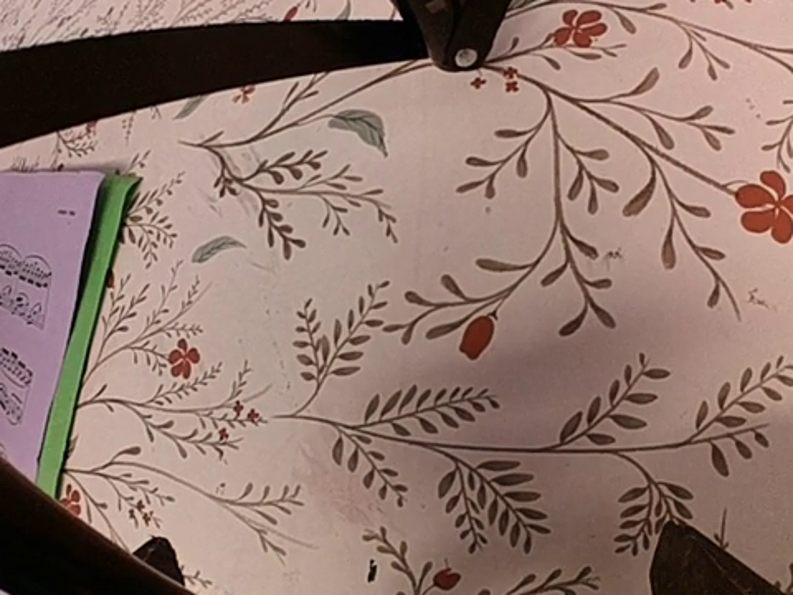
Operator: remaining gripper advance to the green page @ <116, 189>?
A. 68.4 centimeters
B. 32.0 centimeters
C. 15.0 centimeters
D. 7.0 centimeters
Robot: C
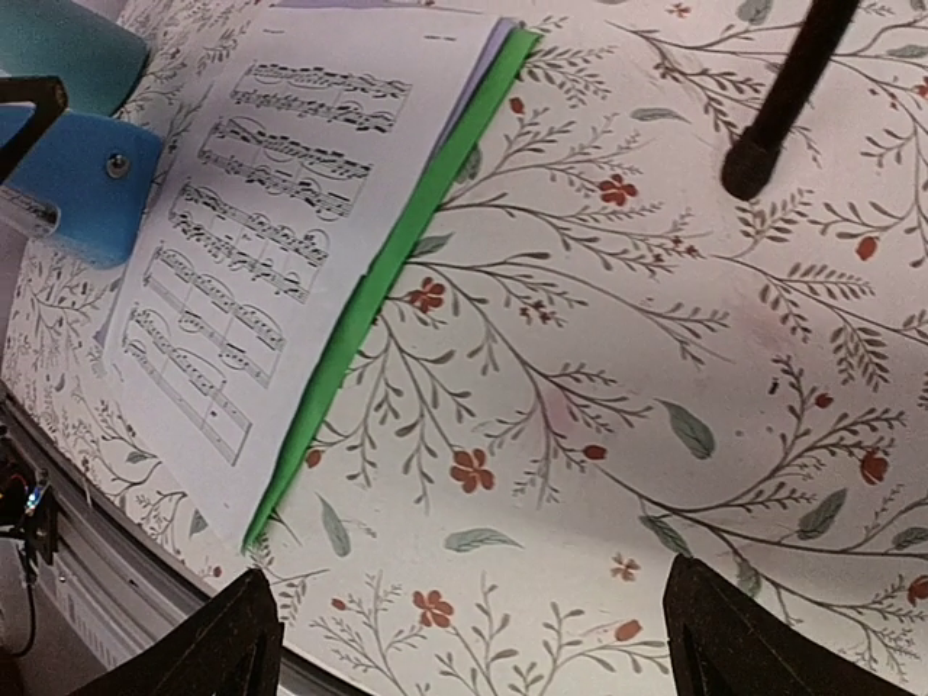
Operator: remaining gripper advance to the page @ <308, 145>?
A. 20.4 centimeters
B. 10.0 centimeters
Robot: A
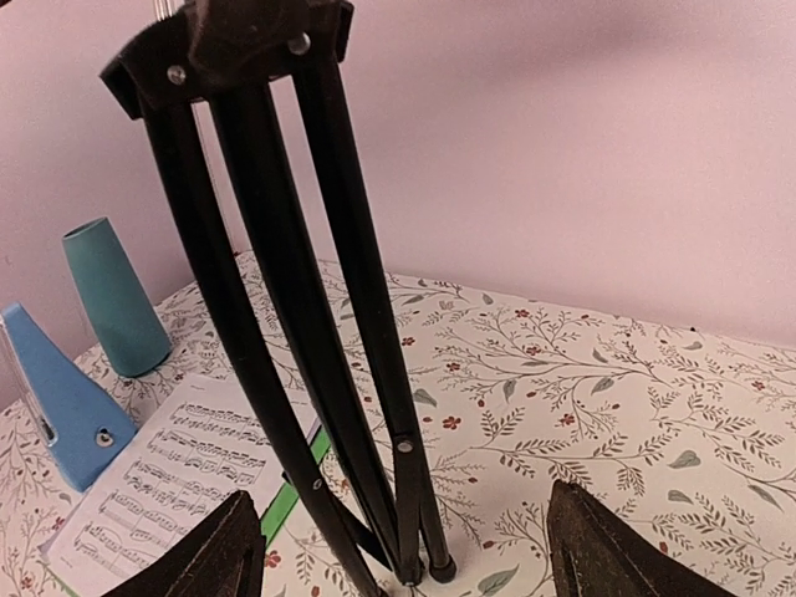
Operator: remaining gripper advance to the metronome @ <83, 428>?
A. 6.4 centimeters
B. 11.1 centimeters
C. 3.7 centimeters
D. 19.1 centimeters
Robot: D
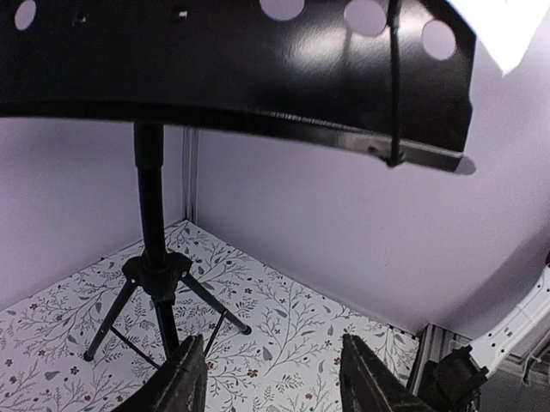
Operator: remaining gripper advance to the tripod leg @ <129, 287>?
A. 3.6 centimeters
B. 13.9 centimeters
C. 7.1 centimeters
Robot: B
